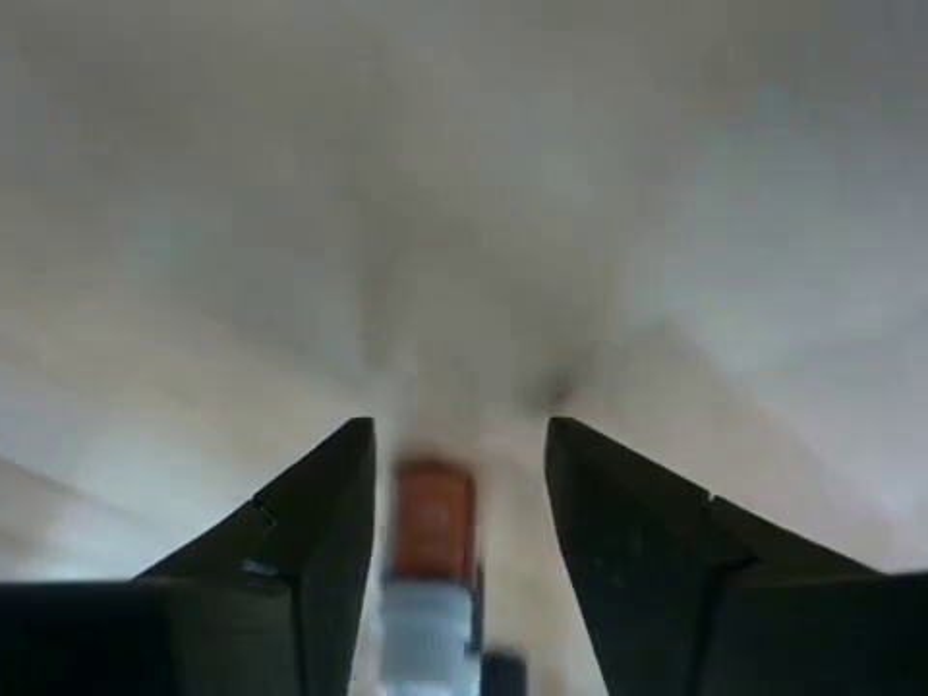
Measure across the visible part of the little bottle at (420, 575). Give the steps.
True size ~ 1.7 cm
Opposite edges: (383, 575), (476, 575)
Size in pixels = 476 - 383 = 93 px
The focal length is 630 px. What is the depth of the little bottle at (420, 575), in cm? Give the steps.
Distance from the camera = focal length * true size / size in pixels = 630 * 1.7 / 93 = 11.5 cm
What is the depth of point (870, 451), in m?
0.111
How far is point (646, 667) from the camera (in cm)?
7.6
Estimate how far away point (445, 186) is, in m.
0.076
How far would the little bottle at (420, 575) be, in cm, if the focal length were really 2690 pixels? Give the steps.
Distance from the camera = focal length * true size / size in pixels = 2690 * 1.7 / 93 = 49.2 cm
